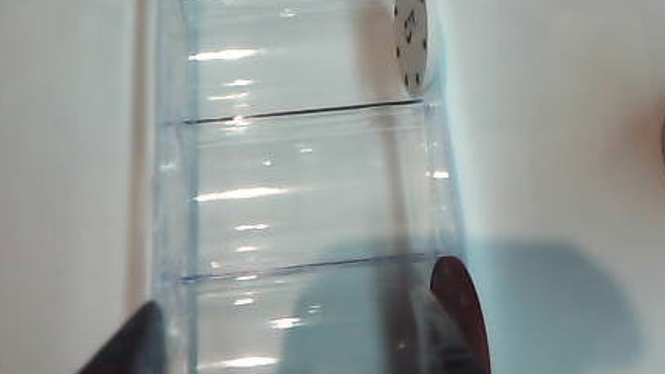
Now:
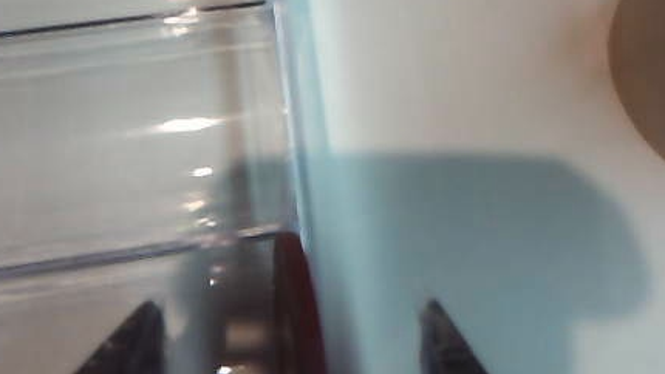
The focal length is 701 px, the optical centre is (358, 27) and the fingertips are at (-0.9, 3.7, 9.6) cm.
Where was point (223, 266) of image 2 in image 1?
[390, 278]
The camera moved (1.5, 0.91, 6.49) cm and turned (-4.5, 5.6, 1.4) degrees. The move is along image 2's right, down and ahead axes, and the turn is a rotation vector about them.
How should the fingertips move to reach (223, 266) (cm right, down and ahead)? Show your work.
Same point in image 1: (390, 278)
Lens distortion: small
Corrected for the turn = (390, 278) rotated by (4.5, -5.6, -1.4) degrees = (327, 217)
Shift in x = 327 − 223 = 104 px
Pixels from centre = 327 − 358 = -31 px
Depth = (focal length × move right − pixels from centre × move ahead) / shift = (701 × 1.5 − (-31) × 6.49) / 104 = (1051.5 − (-201.19)) / 104 = 1252.69 / 104 = 12.0 cm
Right of the camera = (x − centre x) × depth / focal length = (223 − 358) × 12.0 / 701 = -2.3 cm
Down from the camera = (y − centre y) × depth / focal length = (266 − 27) × 12.0 / 701 = 4.1 cm
Offset = (right, down, depth) − fingertips = (-2.3, 4.1, 12.0) − (-0.9, 3.7, 9.6) = (-1.4, 0.4, 2.4) cm
Between the fingers? no
